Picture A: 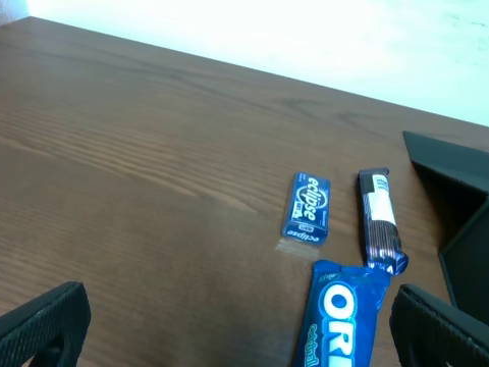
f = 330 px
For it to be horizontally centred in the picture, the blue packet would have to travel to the left.
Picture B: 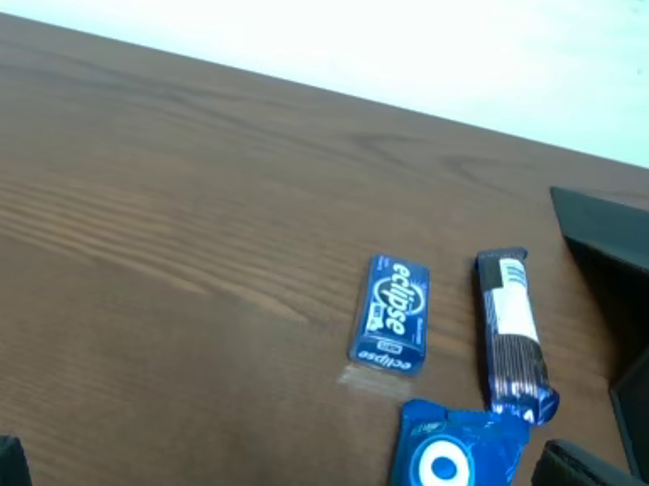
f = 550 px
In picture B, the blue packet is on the right.
